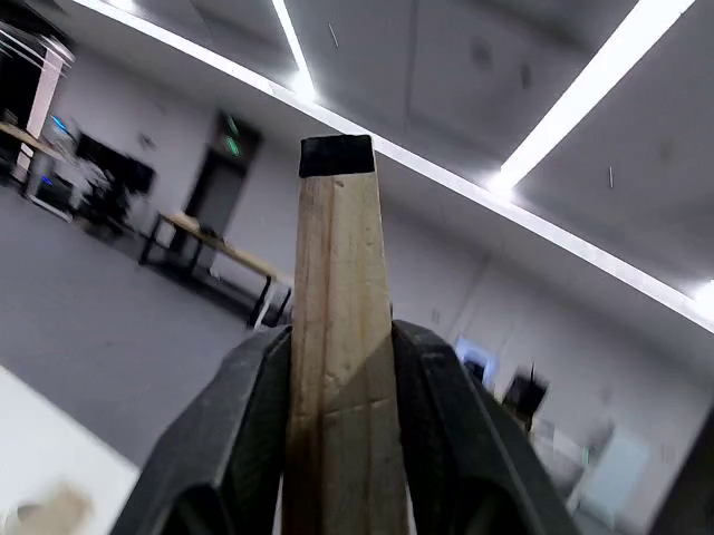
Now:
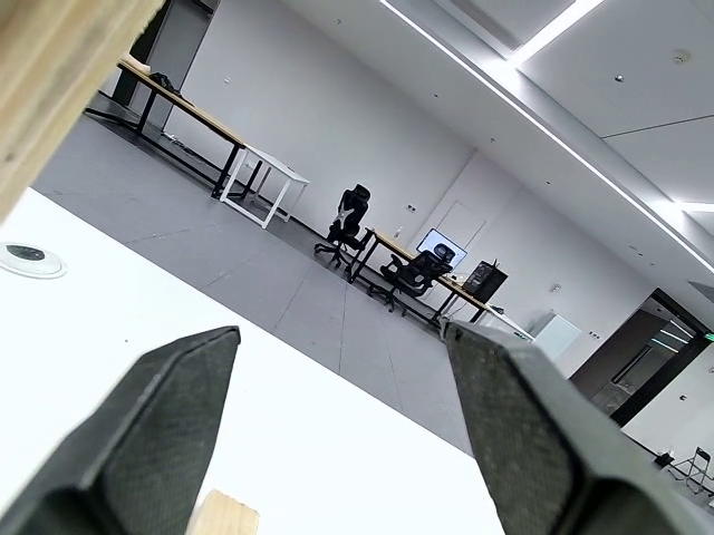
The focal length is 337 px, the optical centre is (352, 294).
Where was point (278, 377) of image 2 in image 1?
out of view
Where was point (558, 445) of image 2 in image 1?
on the gripper
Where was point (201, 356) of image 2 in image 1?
on the gripper
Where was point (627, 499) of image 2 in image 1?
on the gripper
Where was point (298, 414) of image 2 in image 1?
out of view
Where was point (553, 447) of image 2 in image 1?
on the gripper
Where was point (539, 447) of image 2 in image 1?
on the gripper
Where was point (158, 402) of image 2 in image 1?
on the gripper
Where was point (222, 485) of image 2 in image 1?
out of view
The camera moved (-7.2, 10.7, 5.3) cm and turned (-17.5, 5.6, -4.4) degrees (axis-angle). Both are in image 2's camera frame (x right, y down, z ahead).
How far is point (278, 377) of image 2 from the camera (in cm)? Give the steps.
Same point in image 1: out of view, so can't triangulate
Depth ≈ 37.3 cm
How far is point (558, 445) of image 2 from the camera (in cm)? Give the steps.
Same point in image 1: it moves with the camera, so can't triangulate
Depth ≈ 5.7 cm
